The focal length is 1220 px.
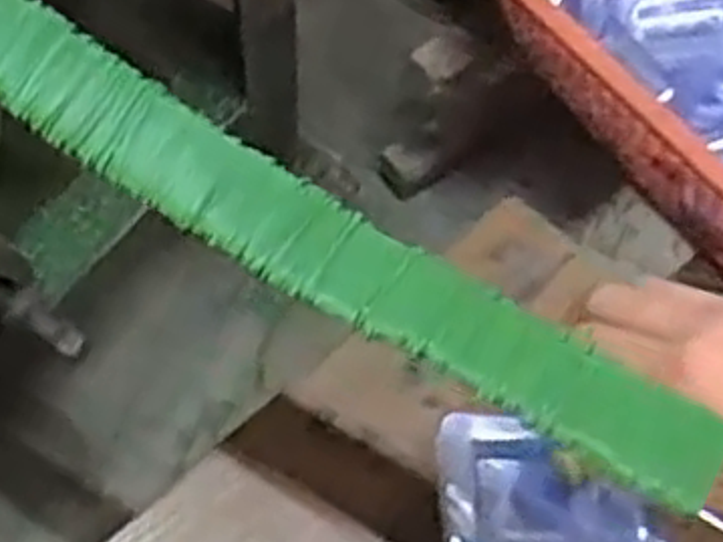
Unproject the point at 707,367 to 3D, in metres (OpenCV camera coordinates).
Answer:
(0.119, 0.034, 0.431)

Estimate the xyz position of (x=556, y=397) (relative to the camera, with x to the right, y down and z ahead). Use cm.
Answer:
(5.9, 3.9, 37.9)

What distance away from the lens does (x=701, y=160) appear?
0.755 m

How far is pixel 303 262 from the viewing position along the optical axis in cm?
39.1

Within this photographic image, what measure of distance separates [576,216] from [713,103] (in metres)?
0.315

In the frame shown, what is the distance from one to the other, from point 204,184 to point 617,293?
17.8 cm

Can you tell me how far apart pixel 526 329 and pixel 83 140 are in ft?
0.513

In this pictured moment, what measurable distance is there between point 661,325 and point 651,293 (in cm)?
1.9

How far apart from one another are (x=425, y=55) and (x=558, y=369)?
2.131 ft

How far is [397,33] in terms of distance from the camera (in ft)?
4.328

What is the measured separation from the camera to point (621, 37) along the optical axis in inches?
33.81

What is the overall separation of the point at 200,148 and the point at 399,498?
0.217m

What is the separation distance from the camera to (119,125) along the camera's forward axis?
39.7 cm

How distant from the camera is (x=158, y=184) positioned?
1.294ft

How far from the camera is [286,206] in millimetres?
396

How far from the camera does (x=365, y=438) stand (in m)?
0.560

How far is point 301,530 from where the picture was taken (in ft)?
1.760

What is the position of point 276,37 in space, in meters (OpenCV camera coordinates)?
(-0.067, -0.182, 0.952)
